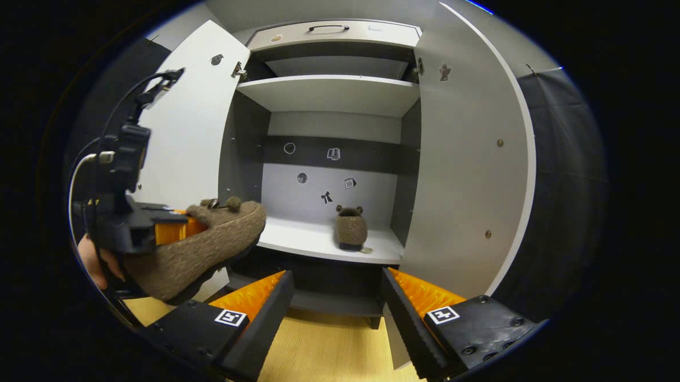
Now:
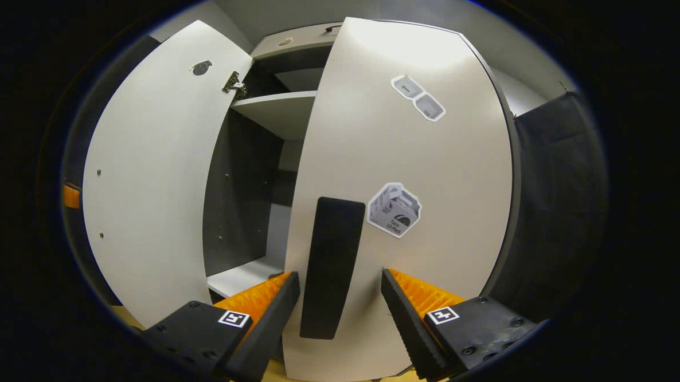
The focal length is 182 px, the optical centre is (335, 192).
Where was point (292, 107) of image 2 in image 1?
[284, 88]
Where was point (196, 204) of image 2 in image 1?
[214, 160]
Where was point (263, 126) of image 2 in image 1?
[257, 102]
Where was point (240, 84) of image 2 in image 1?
[243, 71]
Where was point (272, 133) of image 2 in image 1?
[263, 107]
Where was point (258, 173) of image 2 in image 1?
[254, 139]
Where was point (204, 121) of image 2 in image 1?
[219, 99]
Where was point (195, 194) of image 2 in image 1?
[213, 152]
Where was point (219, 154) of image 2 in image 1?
[228, 124]
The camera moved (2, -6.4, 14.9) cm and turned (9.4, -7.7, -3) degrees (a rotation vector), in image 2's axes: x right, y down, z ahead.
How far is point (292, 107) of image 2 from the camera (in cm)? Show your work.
Same point in image 1: (284, 88)
Lens distortion: too large to triangulate
Depth ≈ 32.8 cm
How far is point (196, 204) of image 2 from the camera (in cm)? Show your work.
Same point in image 1: (214, 160)
Lens distortion: too large to triangulate
Depth ≈ 26.9 cm
